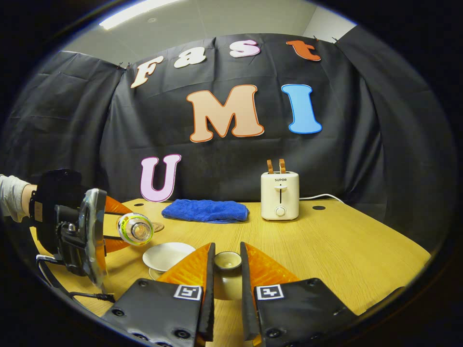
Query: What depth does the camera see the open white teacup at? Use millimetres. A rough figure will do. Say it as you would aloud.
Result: two hundred eight millimetres
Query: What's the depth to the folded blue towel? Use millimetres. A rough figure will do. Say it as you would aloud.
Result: five hundred seventy-seven millimetres
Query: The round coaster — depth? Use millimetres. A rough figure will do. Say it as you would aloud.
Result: four hundred sixty-four millimetres
